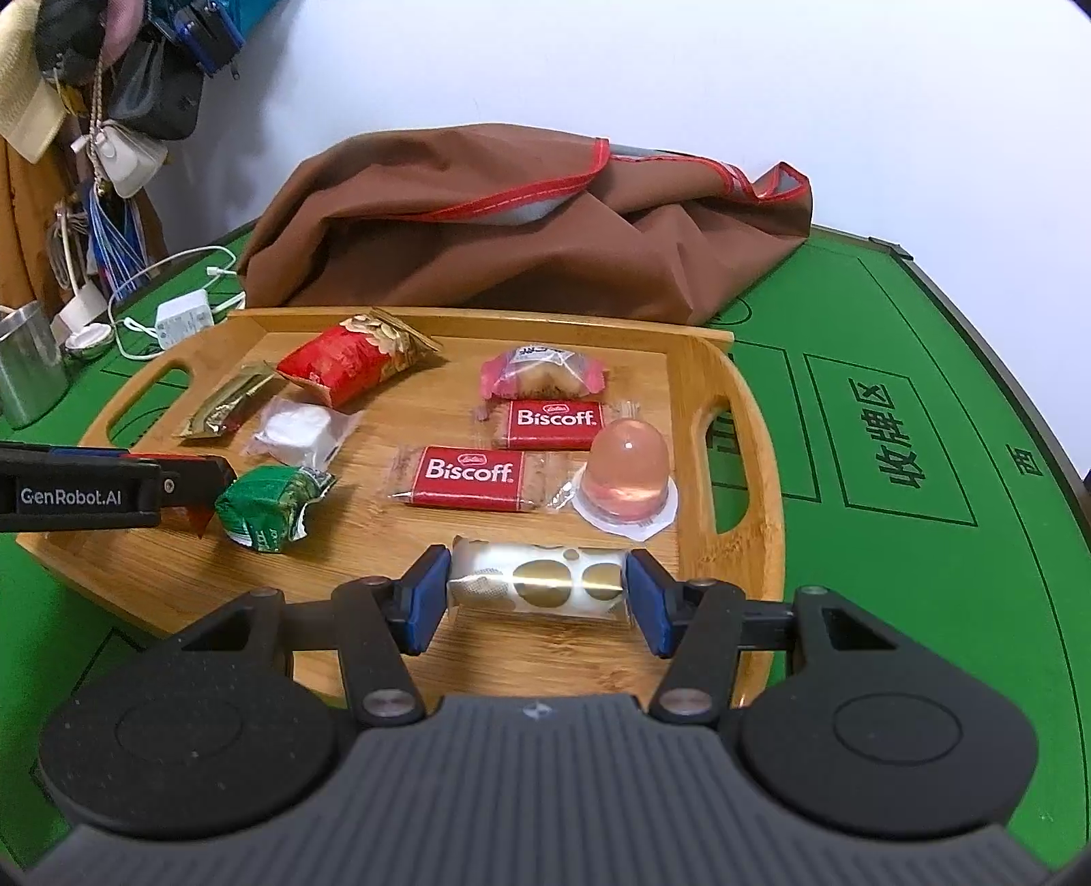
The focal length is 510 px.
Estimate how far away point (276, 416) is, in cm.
23.4
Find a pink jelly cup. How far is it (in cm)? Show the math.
Position in the image: (628, 474)
Endpoints: (614, 517), (643, 422)
Span in pixels = √((643 - 614)² + (517 - 422)²) = 99 px
True span ≈ 4.1 cm
Depth = focal length · true span / span in pixels = 510 · 4.1 / 99 = 21.1 cm
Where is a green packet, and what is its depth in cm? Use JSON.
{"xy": [270, 508], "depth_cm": 17.9}
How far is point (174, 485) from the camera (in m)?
0.148
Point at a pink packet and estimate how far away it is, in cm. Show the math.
Position in the image: (539, 372)
Endpoints: (480, 374), (606, 371)
Span in pixels = √((606 - 480)² + (374 - 371)²) = 126 px
True span ≈ 6.7 cm
Depth = focal length · true span / span in pixels = 510 · 6.7 / 126 = 27.1 cm
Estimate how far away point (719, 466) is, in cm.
24.9
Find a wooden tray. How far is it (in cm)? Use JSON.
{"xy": [751, 414], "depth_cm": 21.0}
